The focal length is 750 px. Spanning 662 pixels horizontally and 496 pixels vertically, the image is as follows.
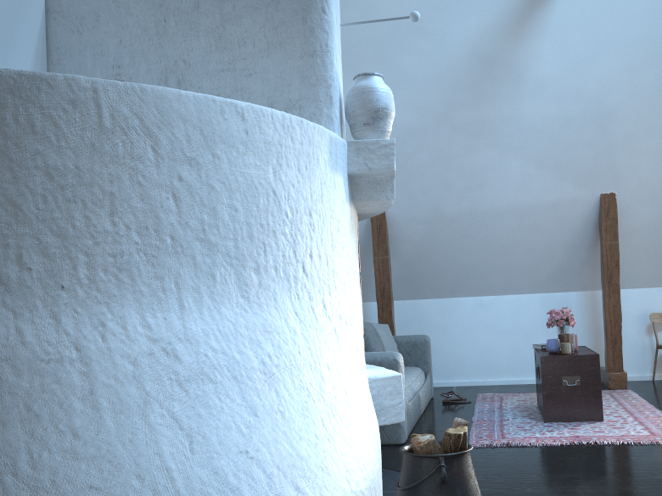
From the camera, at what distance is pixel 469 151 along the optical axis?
22.9 feet

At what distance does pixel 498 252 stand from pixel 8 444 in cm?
642

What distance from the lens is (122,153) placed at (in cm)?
203

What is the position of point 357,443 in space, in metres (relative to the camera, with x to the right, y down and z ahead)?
(0.08, 0.61, 2.34)

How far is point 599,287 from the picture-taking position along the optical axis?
7.72m

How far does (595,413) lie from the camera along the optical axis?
17.7 feet

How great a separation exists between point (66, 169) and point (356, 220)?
1.50m

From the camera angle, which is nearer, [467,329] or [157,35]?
[157,35]

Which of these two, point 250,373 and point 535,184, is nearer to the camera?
point 250,373

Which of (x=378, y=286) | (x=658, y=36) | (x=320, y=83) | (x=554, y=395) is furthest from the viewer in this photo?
(x=378, y=286)

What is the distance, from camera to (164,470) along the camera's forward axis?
1.73m

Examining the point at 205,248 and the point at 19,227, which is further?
the point at 205,248

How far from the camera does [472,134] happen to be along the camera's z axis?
686cm

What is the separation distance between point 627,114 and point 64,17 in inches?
197

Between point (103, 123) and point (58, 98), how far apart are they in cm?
12

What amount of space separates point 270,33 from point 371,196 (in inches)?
29.5

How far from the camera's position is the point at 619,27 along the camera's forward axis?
6.10 metres

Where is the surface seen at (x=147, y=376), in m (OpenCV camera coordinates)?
(-0.46, 0.32, 1.89)

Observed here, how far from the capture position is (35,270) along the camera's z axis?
190 centimetres

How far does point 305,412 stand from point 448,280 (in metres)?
5.93

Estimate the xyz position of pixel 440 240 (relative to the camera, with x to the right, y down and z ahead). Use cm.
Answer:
(112, -8, 763)

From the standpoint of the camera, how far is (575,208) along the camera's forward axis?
7.19 meters

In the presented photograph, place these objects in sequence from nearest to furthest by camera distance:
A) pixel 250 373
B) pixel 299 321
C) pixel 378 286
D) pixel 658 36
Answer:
pixel 250 373 < pixel 299 321 < pixel 658 36 < pixel 378 286
